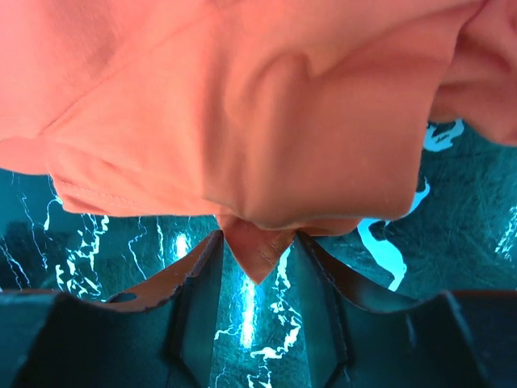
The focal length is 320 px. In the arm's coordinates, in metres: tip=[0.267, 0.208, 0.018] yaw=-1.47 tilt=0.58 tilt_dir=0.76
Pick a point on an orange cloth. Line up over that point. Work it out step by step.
Orange cloth: pixel (273, 116)
Where the gripper would land: (258, 238)
Error right in the picture ≈ 0.016 m
Error up in the picture ≈ 0.061 m
Picture right, in the arm's axes = (cos(yaw), sin(yaw)) = (cos(-1.47), sin(-1.47)) = (0.101, -0.995)
Picture up, in the arm's axes = (-sin(yaw), cos(yaw)) = (0.995, 0.101)
Move = error right × picture right + error up × picture up = 0.016 × (0.101, -0.995) + 0.061 × (0.995, 0.101) = (0.062, -0.010) m
New position = tip + move = (0.267, 0.208) + (0.062, -0.010) = (0.329, 0.198) m
Length of the move = √(0.062² + (-0.010)²) = 0.063 m
Lined up to begin with (within 0.02 m)? 0.063 ≥ 0.02, so no
